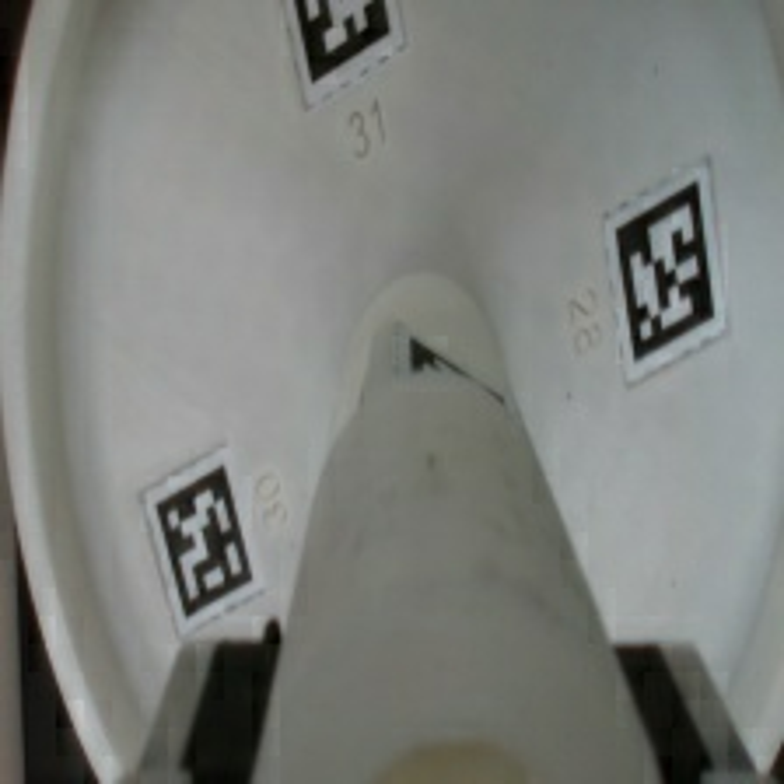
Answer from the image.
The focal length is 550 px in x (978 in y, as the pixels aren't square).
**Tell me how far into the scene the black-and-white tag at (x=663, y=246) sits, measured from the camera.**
Approximately 13.6 cm

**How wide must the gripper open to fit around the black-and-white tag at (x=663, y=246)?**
Approximately 2.5 cm

